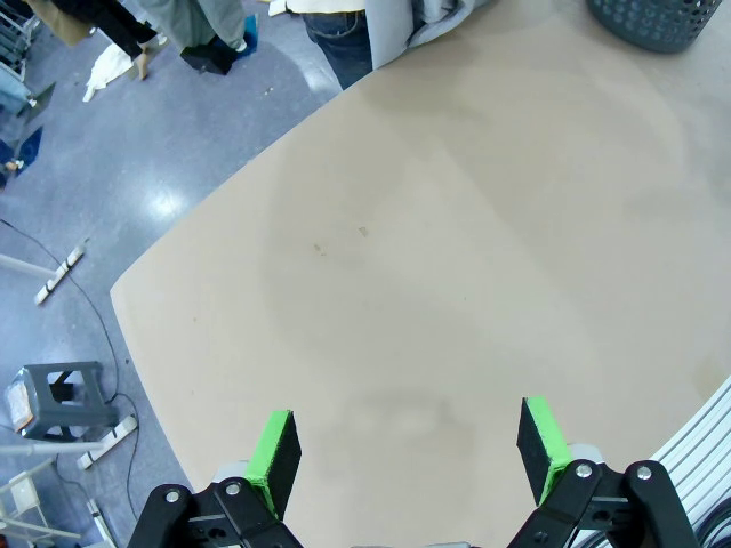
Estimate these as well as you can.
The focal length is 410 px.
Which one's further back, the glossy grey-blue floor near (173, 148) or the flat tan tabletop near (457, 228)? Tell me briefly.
The glossy grey-blue floor, I'd say.
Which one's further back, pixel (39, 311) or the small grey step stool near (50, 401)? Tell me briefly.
Pixel (39, 311), I'd say.
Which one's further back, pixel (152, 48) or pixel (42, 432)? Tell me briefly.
Pixel (152, 48), I'd say.
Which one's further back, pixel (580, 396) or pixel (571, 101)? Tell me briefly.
Pixel (571, 101), I'd say.
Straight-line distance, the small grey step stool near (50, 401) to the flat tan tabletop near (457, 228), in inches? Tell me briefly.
The distance is about 65.5 inches.
